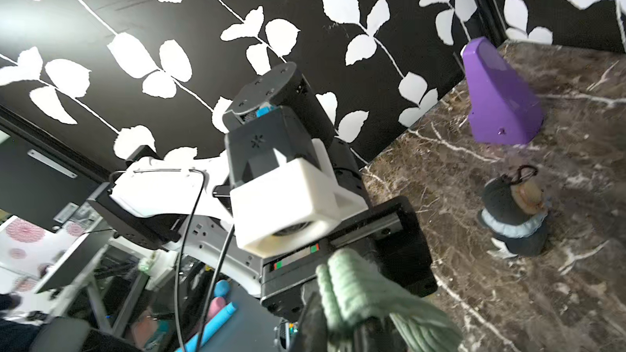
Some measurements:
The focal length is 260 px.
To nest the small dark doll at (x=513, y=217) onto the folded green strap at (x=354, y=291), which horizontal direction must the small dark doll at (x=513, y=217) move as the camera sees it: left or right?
left

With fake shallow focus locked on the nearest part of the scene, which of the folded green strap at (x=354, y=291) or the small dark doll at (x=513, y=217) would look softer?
the small dark doll

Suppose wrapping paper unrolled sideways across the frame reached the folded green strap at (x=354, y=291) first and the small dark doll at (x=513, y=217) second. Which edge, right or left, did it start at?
left

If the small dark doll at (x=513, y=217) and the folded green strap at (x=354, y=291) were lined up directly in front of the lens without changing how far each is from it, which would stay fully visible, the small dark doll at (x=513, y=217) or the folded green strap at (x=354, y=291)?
the folded green strap

